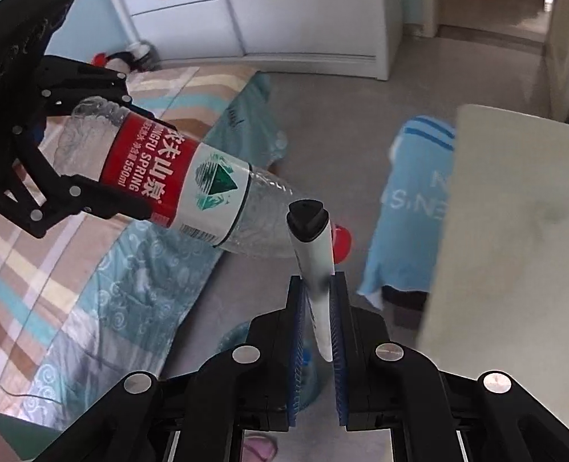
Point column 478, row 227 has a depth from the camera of 27.7 cm.
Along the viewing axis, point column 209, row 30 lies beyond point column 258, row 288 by 65.8 cm.
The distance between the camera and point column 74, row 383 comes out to 66.4 cm.
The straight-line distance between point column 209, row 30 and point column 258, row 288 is 154.1 cm.
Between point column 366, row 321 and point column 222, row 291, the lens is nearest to point column 366, row 321.
